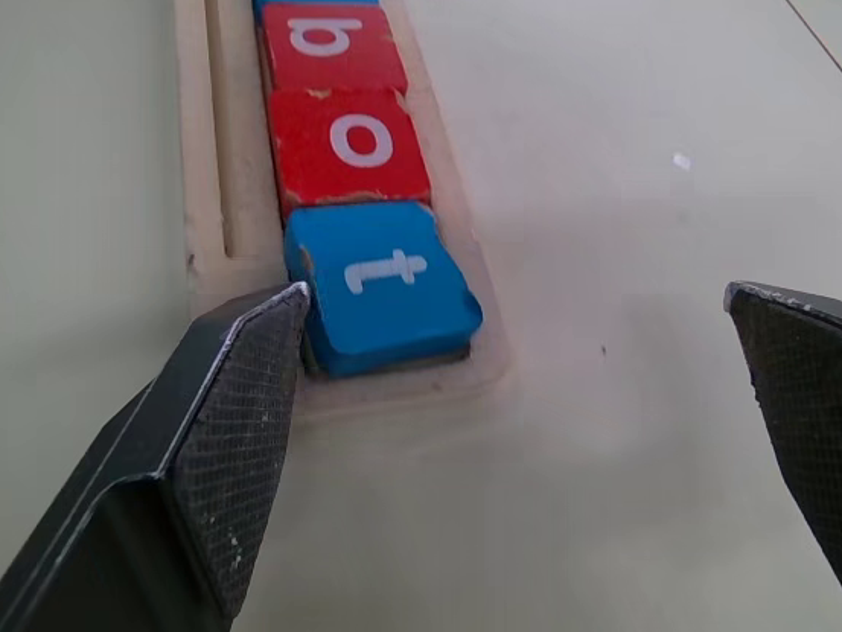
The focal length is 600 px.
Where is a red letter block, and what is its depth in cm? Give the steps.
Pixel: (346, 148)
Edges: (275, 155), (416, 140)
Apparent span = √((416 − 275)² + (155 − 140)²) = 142 px
Physical span ≈ 3.0 cm
Distance = focal length × physical span ÷ apparent span = 600 × 3.0 ÷ 142 = 12.7 cm
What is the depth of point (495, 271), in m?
0.128
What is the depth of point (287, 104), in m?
0.126
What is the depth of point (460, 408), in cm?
11.1
